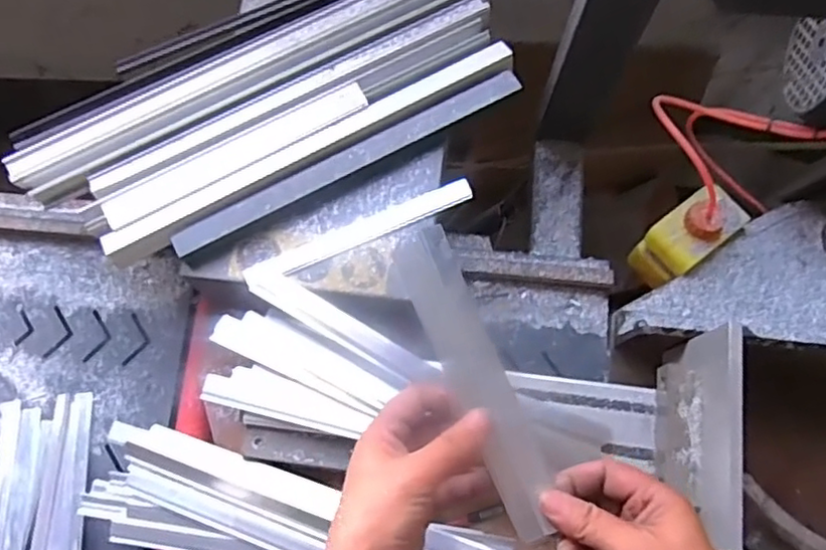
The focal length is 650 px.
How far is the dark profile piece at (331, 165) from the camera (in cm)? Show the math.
Edge pixels: (174, 250), (515, 78)
Actual span ≈ 35.2 cm
Apparent span = √((515 − 174)² + (250 − 78)²) = 382 px
Depth = focal length × actual span ÷ apparent span = 650 × 35.2 ÷ 382 = 59.9 cm
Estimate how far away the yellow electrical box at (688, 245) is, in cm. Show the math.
Edge pixels: (636, 276), (732, 199)
Actual span ≈ 13.8 cm
Apparent span = √((732 − 636)² + (276 − 199)²) = 123 px
Depth = focal length × actual span ÷ apparent span = 650 × 13.8 ÷ 123 = 72.9 cm
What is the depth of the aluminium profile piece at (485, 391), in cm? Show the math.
Edge pixels: (409, 235), (550, 536)
Actual span ≈ 20.9 cm
Apparent span = √((550 − 409)² + (536 − 235)²) = 332 px
Depth = focal length × actual span ÷ apparent span = 650 × 20.9 ÷ 332 = 40.9 cm
